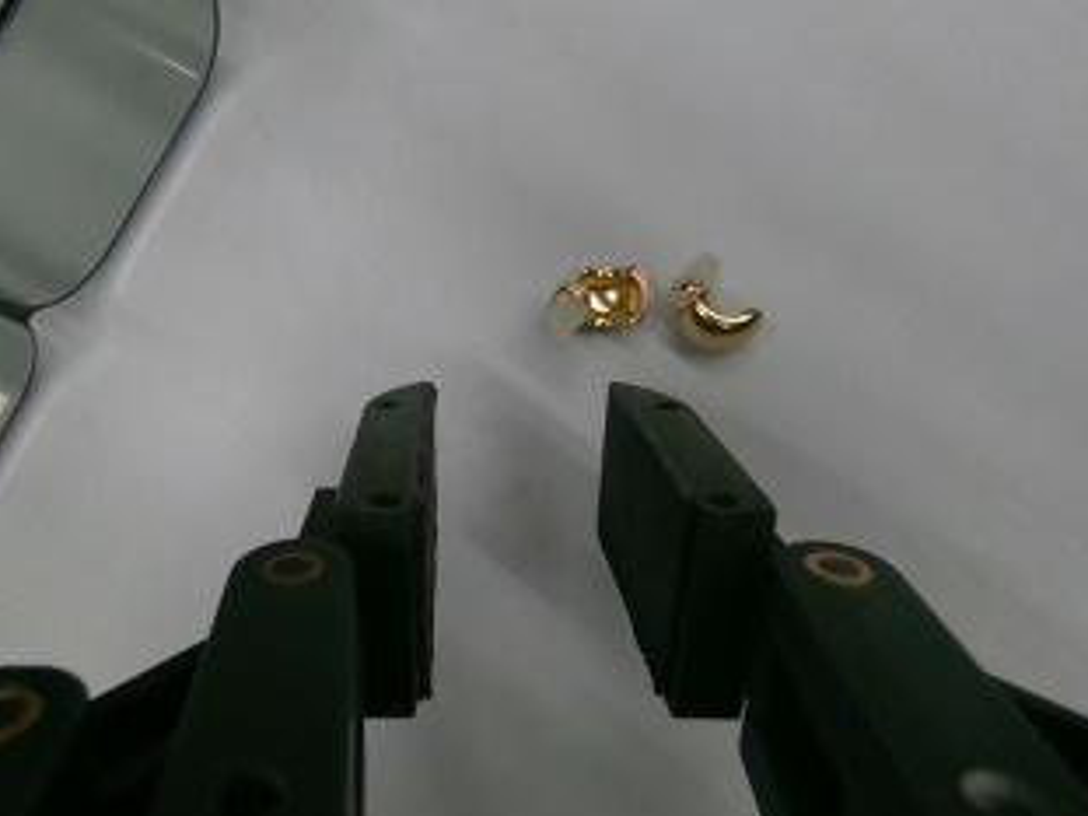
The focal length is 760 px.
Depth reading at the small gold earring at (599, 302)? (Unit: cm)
12 centimeters
